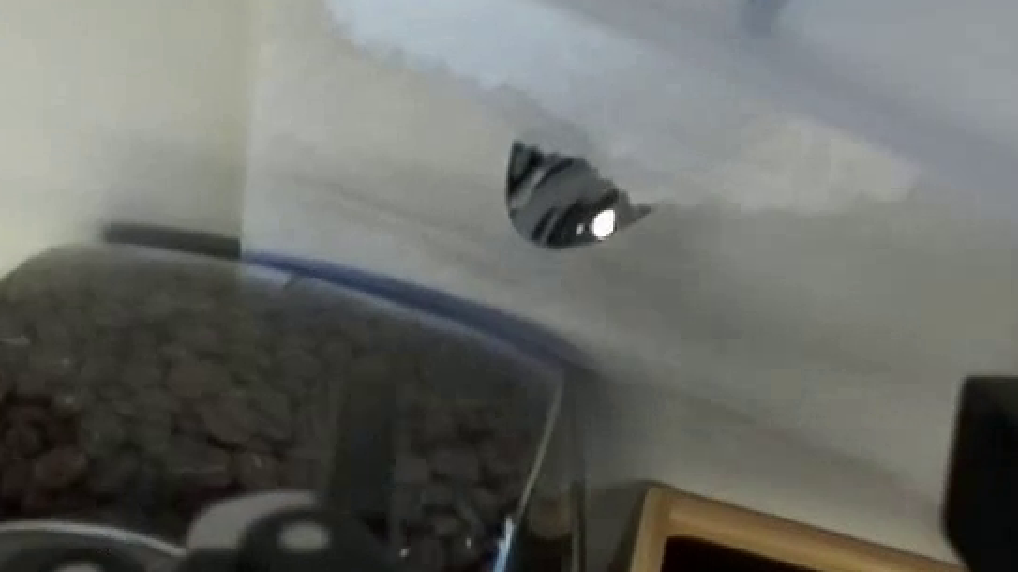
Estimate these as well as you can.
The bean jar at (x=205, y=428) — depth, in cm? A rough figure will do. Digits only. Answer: 27
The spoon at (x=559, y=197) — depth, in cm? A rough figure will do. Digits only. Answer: 28
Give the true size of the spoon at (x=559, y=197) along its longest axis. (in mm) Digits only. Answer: 27
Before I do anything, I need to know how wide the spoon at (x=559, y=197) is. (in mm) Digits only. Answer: 19
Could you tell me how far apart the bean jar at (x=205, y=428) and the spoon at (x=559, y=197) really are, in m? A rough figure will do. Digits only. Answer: 0.09
